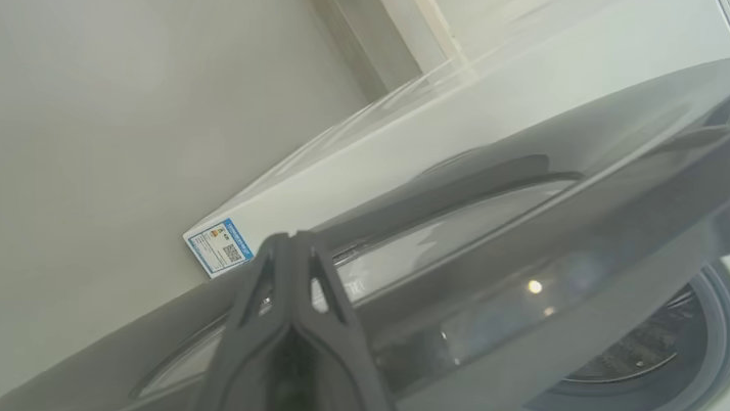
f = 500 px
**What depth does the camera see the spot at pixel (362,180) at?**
~55.1 centimetres

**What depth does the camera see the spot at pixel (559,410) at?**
~63.7 centimetres

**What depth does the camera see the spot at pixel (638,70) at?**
~41.4 centimetres

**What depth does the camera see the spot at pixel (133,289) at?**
~67.2 centimetres

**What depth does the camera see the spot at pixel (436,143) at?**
~49.8 centimetres

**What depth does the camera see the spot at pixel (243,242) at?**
~66.8 centimetres

